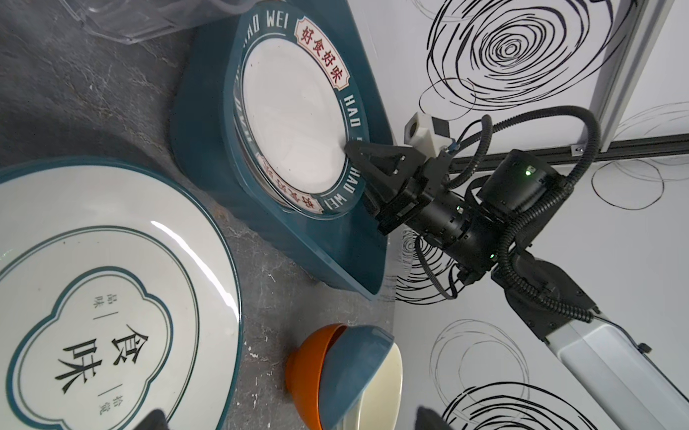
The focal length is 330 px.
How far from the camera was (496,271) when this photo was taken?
37.9cm

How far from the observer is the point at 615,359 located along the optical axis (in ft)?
1.139

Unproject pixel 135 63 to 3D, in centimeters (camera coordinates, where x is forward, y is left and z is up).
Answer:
(20.4, 13.7, 9.3)

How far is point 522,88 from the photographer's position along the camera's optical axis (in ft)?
2.503

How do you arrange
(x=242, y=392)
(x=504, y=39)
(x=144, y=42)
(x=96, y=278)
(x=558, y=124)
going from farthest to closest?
(x=558, y=124), (x=504, y=39), (x=242, y=392), (x=144, y=42), (x=96, y=278)

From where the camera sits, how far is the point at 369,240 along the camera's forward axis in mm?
493

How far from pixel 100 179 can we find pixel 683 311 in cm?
96.0

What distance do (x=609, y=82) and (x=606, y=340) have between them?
1.871ft

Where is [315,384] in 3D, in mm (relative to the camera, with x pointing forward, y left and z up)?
(312, 29, -153)

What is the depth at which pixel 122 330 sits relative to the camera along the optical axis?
0.175 metres

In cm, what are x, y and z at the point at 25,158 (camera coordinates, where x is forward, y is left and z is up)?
(14.3, 15.8, 2.6)

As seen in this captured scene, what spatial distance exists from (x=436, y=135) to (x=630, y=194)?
64.9 cm

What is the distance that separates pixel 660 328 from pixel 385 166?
679 mm

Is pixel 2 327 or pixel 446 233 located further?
pixel 446 233

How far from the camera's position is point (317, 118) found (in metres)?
0.363

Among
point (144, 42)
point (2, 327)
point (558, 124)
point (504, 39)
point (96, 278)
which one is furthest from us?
point (558, 124)

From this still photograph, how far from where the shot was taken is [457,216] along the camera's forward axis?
0.384 metres

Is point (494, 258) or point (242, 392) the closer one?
point (242, 392)

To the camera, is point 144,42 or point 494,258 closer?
point 144,42

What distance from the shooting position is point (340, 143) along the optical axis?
390mm

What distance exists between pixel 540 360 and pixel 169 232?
0.798 m

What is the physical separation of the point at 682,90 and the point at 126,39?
0.924 m

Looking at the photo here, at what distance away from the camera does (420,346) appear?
82.1 cm
